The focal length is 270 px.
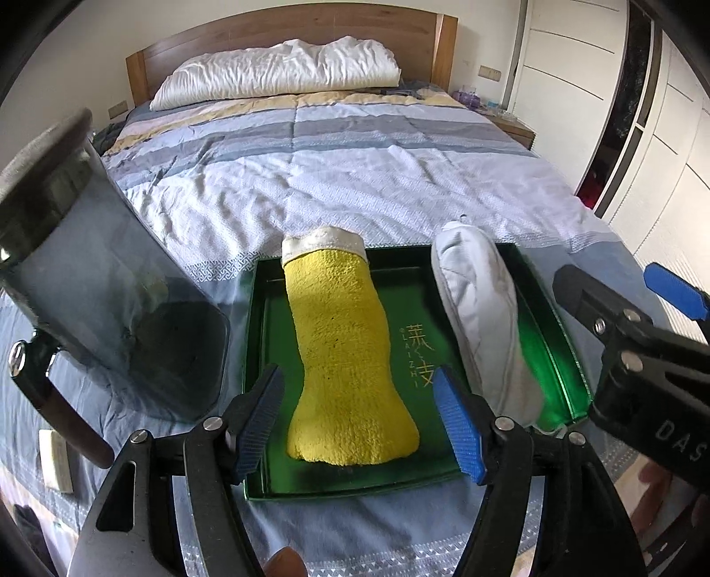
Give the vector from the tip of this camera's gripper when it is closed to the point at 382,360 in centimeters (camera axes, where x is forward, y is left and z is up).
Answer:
(6.2, -1.8, -0.8)

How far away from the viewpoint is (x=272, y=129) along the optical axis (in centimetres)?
59.2

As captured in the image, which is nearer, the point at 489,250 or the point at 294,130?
the point at 489,250

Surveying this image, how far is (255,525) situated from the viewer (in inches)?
5.65

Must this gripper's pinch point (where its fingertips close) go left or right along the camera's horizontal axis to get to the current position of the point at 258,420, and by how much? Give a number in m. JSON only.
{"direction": "left", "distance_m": 0.033}

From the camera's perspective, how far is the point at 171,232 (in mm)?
328

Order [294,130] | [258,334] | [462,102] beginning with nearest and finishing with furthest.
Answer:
1. [258,334]
2. [294,130]
3. [462,102]

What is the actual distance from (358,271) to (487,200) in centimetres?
30.9

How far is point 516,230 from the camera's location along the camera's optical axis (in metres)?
0.344

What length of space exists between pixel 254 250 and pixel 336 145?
0.344 metres

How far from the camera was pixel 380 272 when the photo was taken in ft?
0.957

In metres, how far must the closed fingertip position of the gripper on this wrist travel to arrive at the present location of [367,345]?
0.061

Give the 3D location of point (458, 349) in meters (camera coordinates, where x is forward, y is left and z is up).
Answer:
(0.240, -0.093, -0.046)

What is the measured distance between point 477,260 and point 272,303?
0.206m

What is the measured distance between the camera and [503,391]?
194 mm

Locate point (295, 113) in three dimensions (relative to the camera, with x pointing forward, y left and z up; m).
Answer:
(0.692, 0.190, 0.577)

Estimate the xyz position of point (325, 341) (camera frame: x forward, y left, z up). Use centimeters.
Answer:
(19.1, 2.3, -2.9)

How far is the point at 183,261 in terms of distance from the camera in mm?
297

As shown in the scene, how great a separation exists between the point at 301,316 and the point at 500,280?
17.9cm

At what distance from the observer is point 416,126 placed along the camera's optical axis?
2.013 feet

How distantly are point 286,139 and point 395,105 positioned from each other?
0.456 metres

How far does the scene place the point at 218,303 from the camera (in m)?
0.271

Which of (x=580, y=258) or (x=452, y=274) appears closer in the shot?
(x=452, y=274)

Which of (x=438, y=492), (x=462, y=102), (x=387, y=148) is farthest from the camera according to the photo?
(x=462, y=102)

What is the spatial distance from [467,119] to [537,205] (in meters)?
0.528

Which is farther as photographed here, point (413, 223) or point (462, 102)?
point (462, 102)

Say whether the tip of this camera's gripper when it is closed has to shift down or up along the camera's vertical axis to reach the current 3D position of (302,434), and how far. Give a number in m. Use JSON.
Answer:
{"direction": "down", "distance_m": 0.056}
